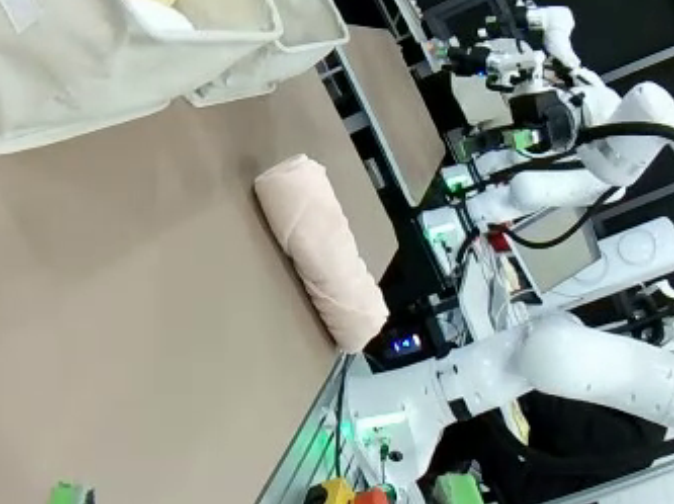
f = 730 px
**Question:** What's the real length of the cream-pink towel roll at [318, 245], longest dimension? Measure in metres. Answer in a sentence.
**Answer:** I make the cream-pink towel roll at [318, 245] about 0.220 m.

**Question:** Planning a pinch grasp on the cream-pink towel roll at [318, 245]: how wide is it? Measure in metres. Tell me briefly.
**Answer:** Just about 0.071 m.

